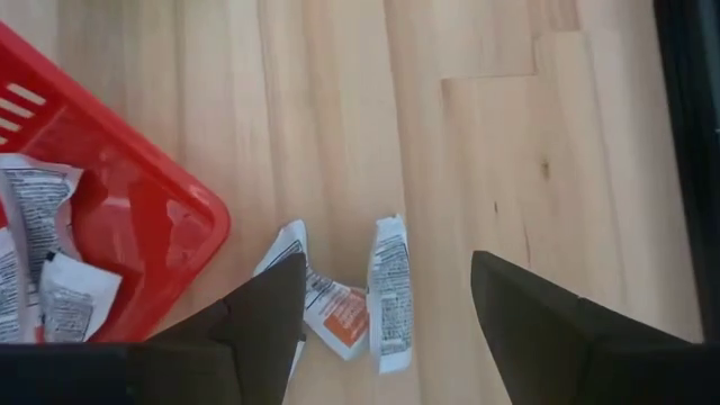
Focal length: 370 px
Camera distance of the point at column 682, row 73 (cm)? 16.7
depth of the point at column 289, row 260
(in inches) 3.7
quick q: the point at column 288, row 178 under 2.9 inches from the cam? Nope
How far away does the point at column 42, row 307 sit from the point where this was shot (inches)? 5.3
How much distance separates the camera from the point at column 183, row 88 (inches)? 6.2
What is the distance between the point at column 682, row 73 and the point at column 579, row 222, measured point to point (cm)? 8.4
